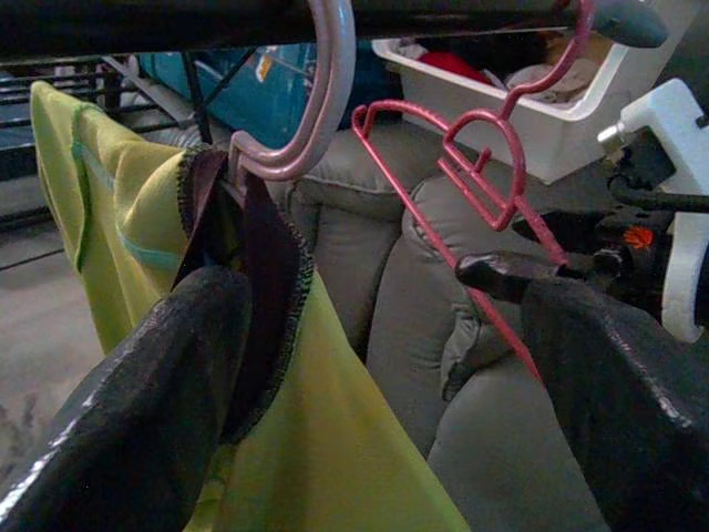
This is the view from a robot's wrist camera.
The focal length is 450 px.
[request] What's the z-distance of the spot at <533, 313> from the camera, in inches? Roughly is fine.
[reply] 4 in
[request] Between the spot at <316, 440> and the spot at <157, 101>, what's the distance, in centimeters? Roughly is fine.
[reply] 75 cm
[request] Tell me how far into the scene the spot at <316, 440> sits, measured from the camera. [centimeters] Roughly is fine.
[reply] 14 cm
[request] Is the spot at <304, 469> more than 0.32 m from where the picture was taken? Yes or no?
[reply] No
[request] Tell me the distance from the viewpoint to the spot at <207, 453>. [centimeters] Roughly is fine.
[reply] 8 cm
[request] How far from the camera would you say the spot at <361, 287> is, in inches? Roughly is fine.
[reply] 29 in
